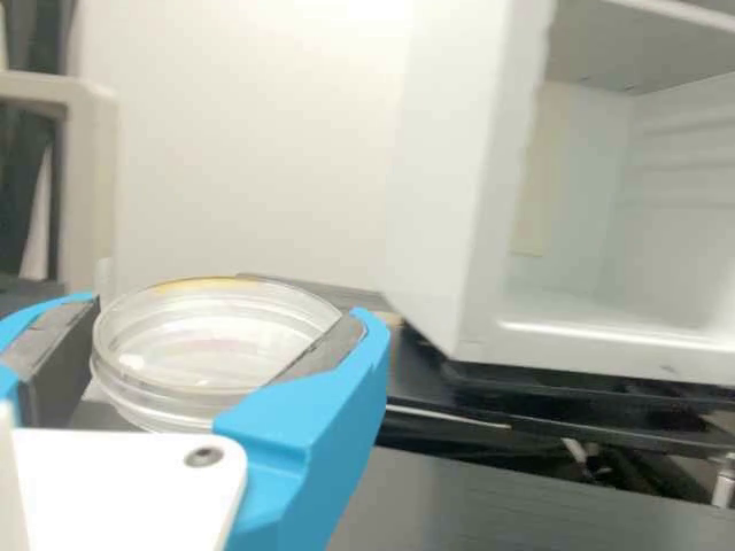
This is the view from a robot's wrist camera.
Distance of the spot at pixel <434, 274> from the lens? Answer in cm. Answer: 48 cm
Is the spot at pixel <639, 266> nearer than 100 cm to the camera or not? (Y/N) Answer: Y
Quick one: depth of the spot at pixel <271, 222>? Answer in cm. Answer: 105 cm
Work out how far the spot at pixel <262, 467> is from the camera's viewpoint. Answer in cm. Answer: 7 cm
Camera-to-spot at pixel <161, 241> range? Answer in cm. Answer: 107 cm
